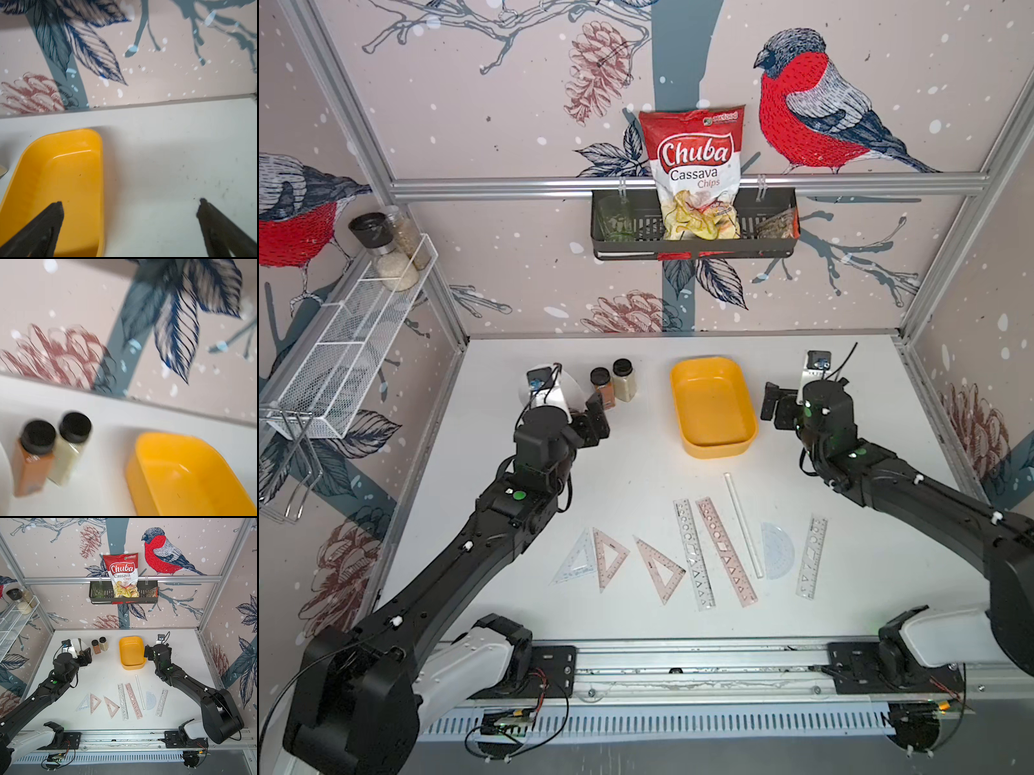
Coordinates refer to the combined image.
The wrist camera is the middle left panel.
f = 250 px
Depth check: is point [175, 453] in front of point [161, 385] from the camera's point of view? -> yes
Give me the depth of point [249, 380]. Answer in a sentence. -> It's about 71.0cm away.
For this image, determine the depth of point [191, 485]. Answer in a sentence. -> It's about 48.3cm away.
Quick check: how far is point [249, 380] from point [102, 311]? Tell me briefly. -> Just about 40.3cm.
Tell me the distance between the camera and point [234, 429]. Tell me briefly. -> Depth: 68.4cm.
What's the distance from my viewpoint to point [195, 383]? Answer in a sentence. -> It's roughly 67.4cm from the lens.
